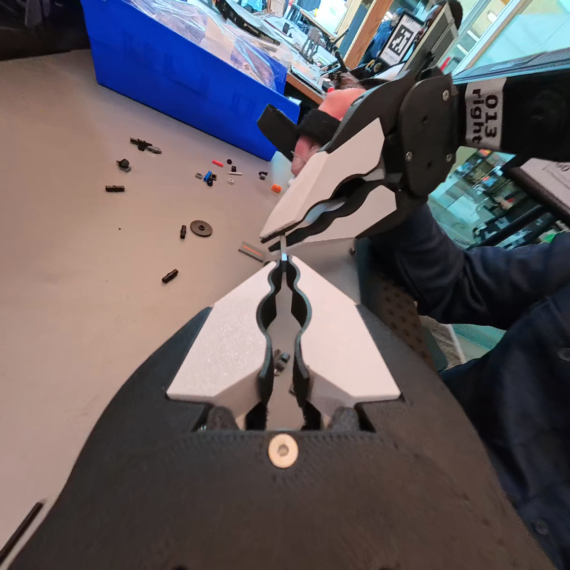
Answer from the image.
<question>Distance of the pale grey counter at (61,277) from the lens? Measure in centimetres.</question>
<answer>About 17.7 cm from the camera.</answer>
<question>Could you figure out which of point (406,125) and point (104,30) is farther away?</question>
<answer>I'd go with point (104,30).</answer>
<question>In this image, which is closer: the blue plastic bin at (172,77) or point (41,291)?</question>
<answer>The closer one is point (41,291).</answer>
<question>Measure the pale grey counter at (61,277) to the blue plastic bin at (172,77), straight line. Measure in centimetres.</question>
<answer>They're about 31.9 cm apart.</answer>
<question>How far off is point (466,99) from whoever took this picture? Measure in centimetres.</question>
<answer>Close to 15.5 cm.</answer>
<question>Would you say point (82,535) or point (371,362) is farther from the camera?</question>
<answer>That would be point (371,362).</answer>
<question>Can you tell if point (360,108) is more than 7 cm away from the camera?</question>
<answer>Yes.</answer>
